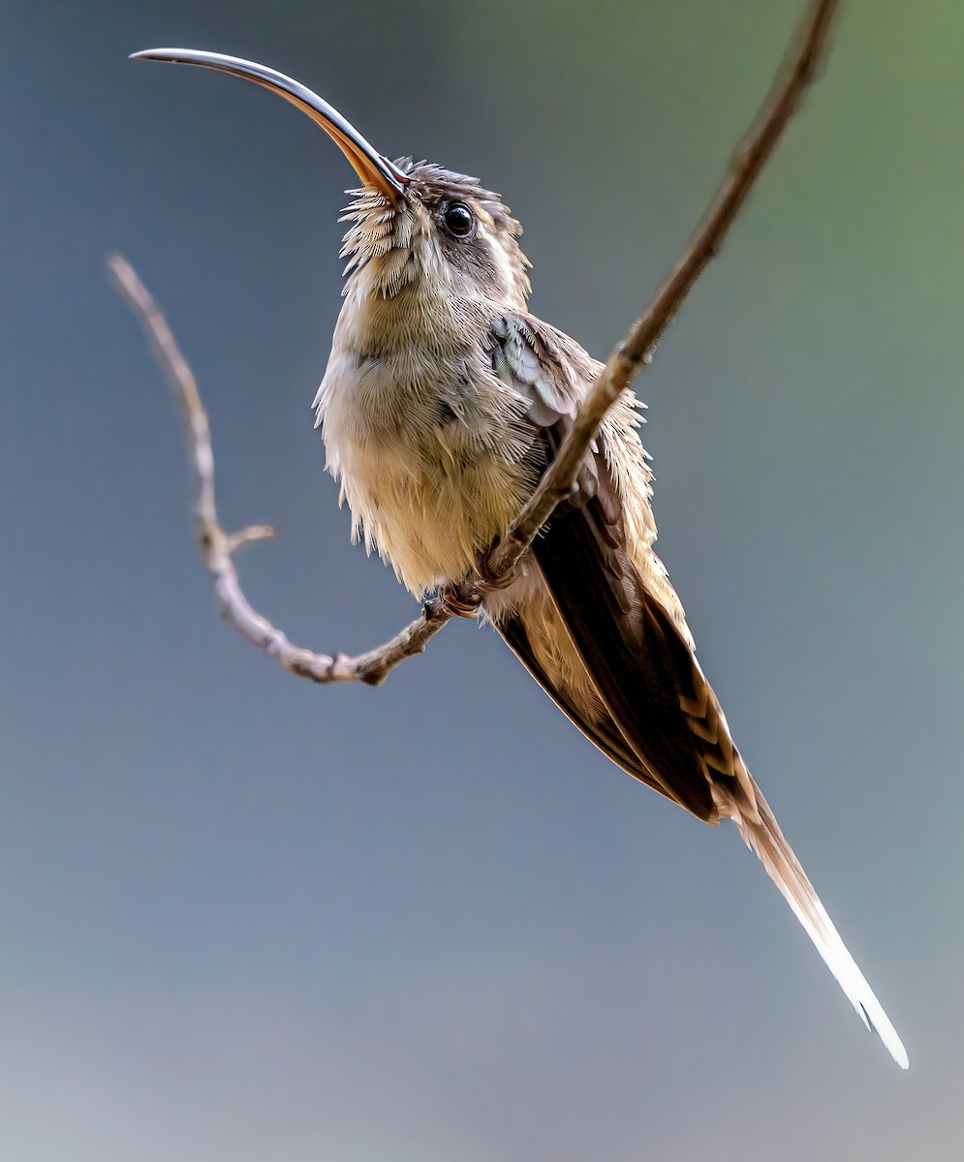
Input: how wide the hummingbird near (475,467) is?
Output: Around 3.6 cm.
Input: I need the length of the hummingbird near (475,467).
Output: Around 14.8 cm.
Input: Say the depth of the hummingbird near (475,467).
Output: Around 18.3 cm.
